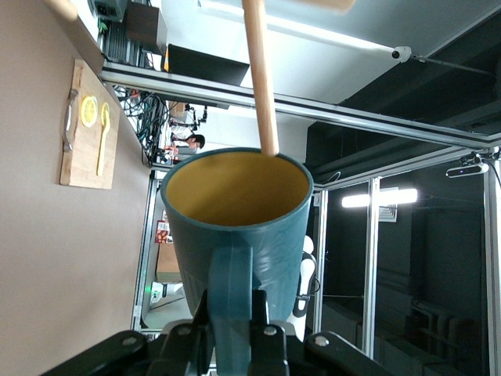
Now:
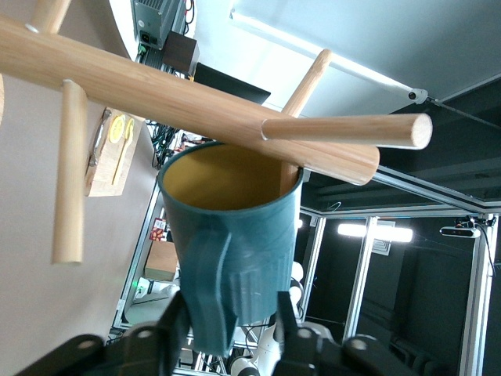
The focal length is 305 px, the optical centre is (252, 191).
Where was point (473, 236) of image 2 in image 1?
[481, 171]
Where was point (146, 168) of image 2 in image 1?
[136, 165]
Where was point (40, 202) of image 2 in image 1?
[8, 187]
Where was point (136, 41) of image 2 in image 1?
[94, 15]
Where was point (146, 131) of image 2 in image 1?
[128, 123]
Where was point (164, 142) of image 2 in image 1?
[151, 137]
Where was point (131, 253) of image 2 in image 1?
[137, 256]
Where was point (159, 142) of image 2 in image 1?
[145, 137]
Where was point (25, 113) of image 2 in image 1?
out of view
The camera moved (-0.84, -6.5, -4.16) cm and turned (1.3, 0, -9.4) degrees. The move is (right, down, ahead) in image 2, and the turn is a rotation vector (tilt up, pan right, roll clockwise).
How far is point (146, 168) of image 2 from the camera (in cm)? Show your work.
Same point in image 1: (136, 165)
Lens distortion: small
Without the rotation = (136, 165) rotated by (-1.3, 0, 9.4) degrees = (141, 153)
Disparity in y = 153 − 168 = -15 px
Pixels from centre = 153 − 191 = -38 px
Depth = (focal length × move down − pixels from centre × move ahead) / disparity = (305 × (-6.5) − (-38) × (-4.16)) / (-15) = (-1982.5 − 158.08) / (-15) = -2140.58 / (-15) = 142.7 cm
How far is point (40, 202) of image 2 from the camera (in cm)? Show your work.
Same point in image 1: (8, 187)
Lens distortion: small
Without the rotation = (8, 187) rotated by (-1.3, 0, 9.4) degrees = (12, 154)
Disparity in y = 154 − 202 = -48 px
Pixels from centre = 154 − 191 = -37 px
Depth = (focal length × move down − pixels from centre × move ahead) / disparity = (305 × (-6.5) − (-37) × (-4.16)) / (-48) = (-1982.5 − 153.92) / (-48) = -2136.42 / (-48) = 44.5 cm
